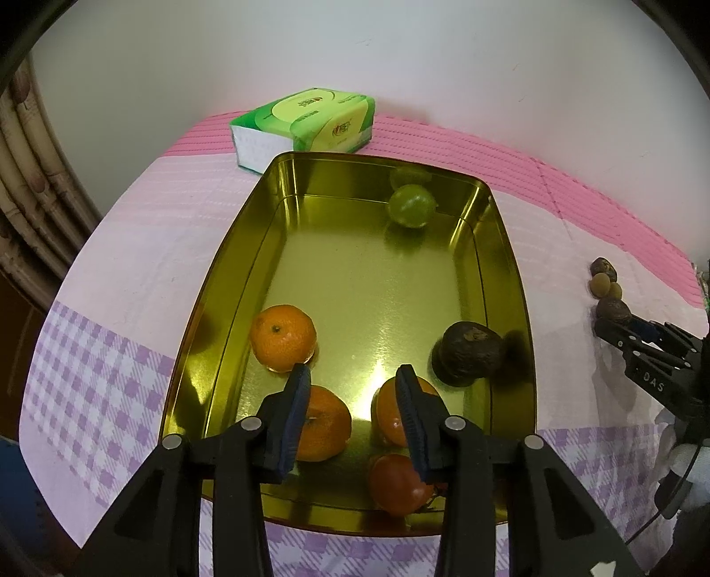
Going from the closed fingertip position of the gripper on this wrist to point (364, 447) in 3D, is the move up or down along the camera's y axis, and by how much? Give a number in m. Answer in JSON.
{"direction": "down", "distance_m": 0.047}

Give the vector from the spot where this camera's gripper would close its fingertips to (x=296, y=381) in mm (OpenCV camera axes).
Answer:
(-21, -5, -32)

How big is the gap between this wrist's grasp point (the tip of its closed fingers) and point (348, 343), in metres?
0.040

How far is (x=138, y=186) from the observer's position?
0.845 feet

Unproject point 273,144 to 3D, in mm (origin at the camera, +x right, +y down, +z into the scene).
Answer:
(-71, -142, 210)

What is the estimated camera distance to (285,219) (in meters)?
0.217

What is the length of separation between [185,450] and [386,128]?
1.291 ft

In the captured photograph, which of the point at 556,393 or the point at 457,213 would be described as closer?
the point at 556,393

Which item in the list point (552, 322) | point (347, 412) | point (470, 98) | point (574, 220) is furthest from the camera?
point (470, 98)

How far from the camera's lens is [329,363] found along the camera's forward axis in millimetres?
163

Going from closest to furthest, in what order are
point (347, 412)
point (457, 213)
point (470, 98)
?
point (347, 412)
point (457, 213)
point (470, 98)

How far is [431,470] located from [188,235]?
0.250 metres

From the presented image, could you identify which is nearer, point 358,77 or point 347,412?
point 347,412

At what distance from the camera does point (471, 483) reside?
50mm

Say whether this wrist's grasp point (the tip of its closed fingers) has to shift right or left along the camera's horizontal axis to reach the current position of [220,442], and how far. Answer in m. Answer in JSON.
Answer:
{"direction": "left", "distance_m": 0.038}

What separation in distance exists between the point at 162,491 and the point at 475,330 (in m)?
0.166

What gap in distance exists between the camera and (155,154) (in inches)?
17.31

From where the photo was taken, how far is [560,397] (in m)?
0.154

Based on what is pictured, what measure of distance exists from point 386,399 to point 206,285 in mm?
111

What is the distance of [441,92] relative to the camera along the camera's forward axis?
29.2cm

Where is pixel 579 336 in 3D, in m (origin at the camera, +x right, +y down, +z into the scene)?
(0.200, 0.031, 0.180)

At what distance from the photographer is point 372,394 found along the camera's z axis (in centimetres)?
15.5

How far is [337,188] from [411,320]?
0.130 metres

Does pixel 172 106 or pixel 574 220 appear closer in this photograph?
pixel 574 220

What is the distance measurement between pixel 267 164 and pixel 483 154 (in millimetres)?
283

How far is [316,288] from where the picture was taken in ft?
0.615

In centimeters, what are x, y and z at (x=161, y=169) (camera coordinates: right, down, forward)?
(-26.0, -17.9, 27.3)
